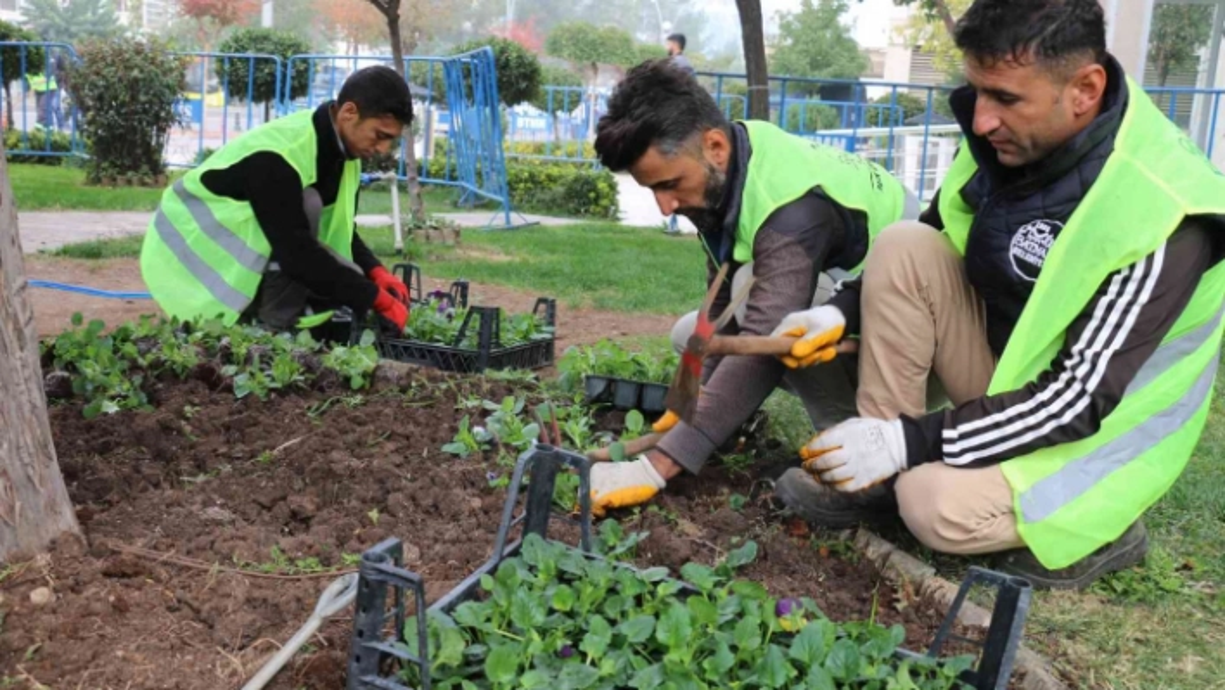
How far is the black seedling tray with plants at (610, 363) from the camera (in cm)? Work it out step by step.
Edges: (555, 366), (679, 358)
Real size ≈ 38.2 cm
Apparent size = √((679 − 555)² + (366 − 358)²) = 124 px
Focal length ≈ 1140 px
Depth = focal length × real size / apparent size = 1140 × 38.2 / 124 = 351.2 cm
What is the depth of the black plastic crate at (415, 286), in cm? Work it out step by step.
Edges: (391, 269), (468, 294)
Real size ≈ 32.6 cm
Apparent size = √((468 − 391)² + (294 − 269)²) = 81 px
Depth = focal length × real size / apparent size = 1140 × 32.6 / 81 = 458.8 cm
